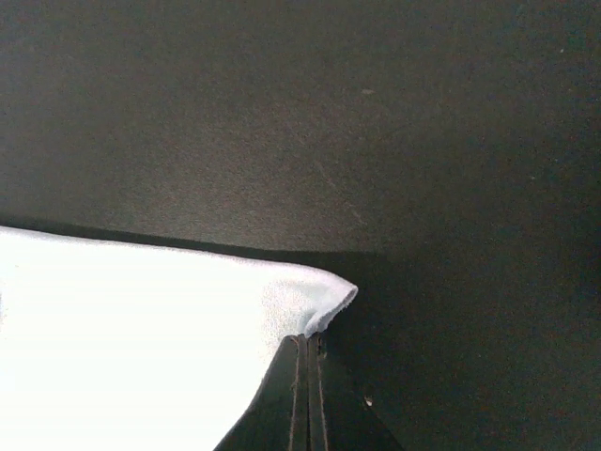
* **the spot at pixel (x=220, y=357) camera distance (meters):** 0.10
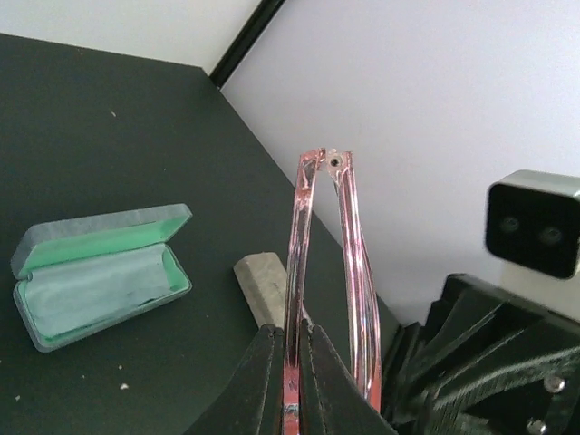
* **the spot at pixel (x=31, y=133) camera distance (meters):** 0.41
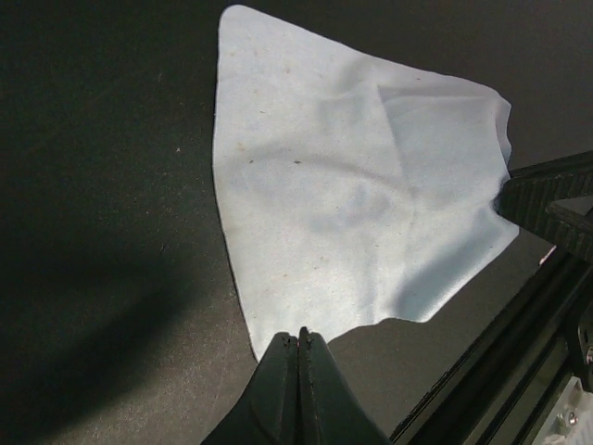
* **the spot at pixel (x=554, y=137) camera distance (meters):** 0.27
